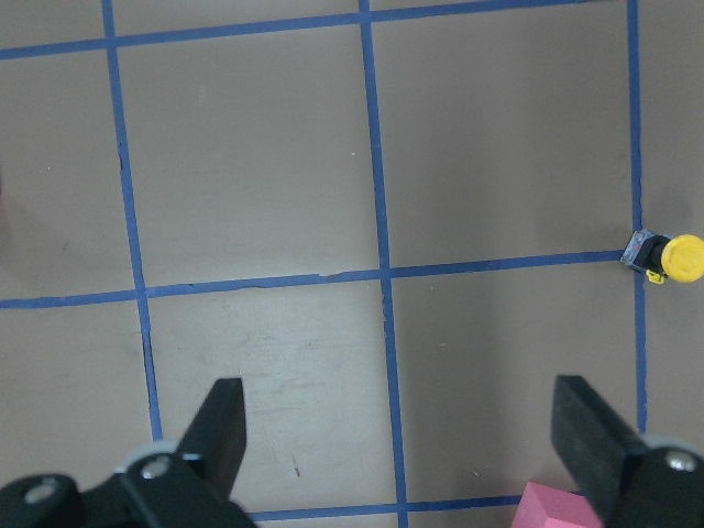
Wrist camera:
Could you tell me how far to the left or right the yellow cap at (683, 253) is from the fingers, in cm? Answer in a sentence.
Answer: The lateral move that lines the hand up with the yellow cap at (683, 253) is 24.2 cm right.
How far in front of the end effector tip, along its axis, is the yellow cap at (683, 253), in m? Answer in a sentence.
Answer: Along the gripper's pointing direction, the yellow cap at (683, 253) lies ahead of the fingertips by 0.263 m.
